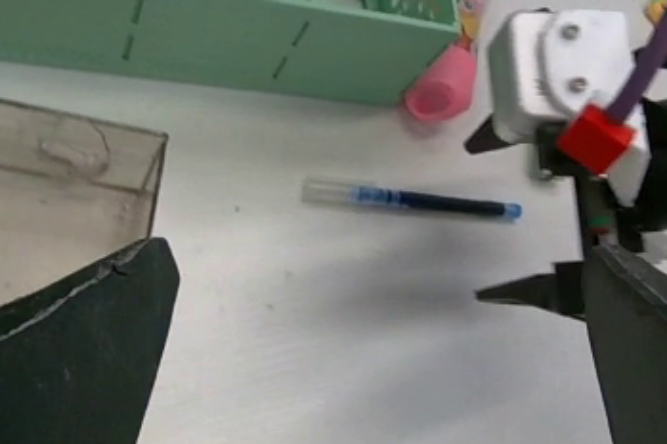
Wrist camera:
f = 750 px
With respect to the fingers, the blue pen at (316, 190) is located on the left.
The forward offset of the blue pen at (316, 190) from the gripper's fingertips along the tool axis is 0.18 metres.
